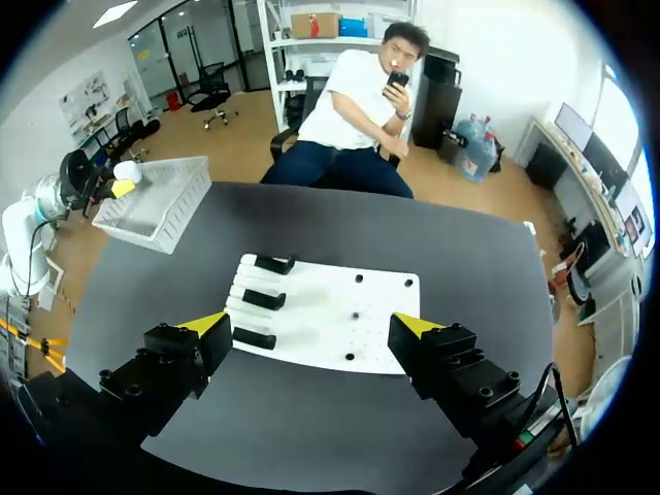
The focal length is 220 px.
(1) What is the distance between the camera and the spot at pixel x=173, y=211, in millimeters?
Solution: 371 mm.
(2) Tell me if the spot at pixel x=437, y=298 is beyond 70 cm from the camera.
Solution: No.
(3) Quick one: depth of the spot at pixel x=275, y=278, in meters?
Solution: 0.340 m.
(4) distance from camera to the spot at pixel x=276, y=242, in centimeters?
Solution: 38.7 cm.
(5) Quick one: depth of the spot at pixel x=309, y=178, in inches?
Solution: 34.0 in.
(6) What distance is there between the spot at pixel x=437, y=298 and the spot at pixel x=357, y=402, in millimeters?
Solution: 204 mm.
